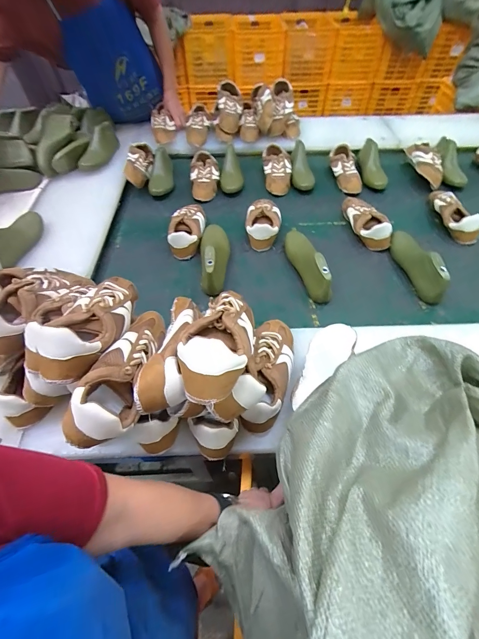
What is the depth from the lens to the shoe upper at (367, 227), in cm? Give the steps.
Edges: (345, 198), (389, 248)
Actual size across the line of sight: about 19.8 cm
Size in pixels = sqrt((389 - 345)^2 + (248 - 198)^2) = 67 px
Focal length: about 300 px
Distance = focal length * actual size / size in pixels = 300 * 19.8 / 67 = 88.7 cm
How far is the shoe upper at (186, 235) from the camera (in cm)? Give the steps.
Edges: (196, 203), (177, 259)
Actual size across the line of sight: about 16.9 cm
Size in pixels = sqrt((196 - 177)^2 + (259 - 203)^2) = 59 px
Distance = focal length * actual size / size in pixels = 300 * 16.9 / 59 = 85.9 cm
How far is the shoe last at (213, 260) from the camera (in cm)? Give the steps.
Edges: (215, 224), (215, 296)
Actual size across the line of sight: about 19.2 cm
Size in pixels = 296 - 224 = 72 px
Distance = focal length * actual size / size in pixels = 300 * 19.2 / 72 = 80.0 cm
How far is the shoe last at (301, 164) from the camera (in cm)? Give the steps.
Edges: (296, 141), (311, 191)
Actual size across the line of sight: about 18.7 cm
Size in pixels = sqrt((311 - 296)^2 + (191 - 141)^2) = 52 px
Distance = focal length * actual size / size in pixels = 300 * 18.7 / 52 = 107.9 cm
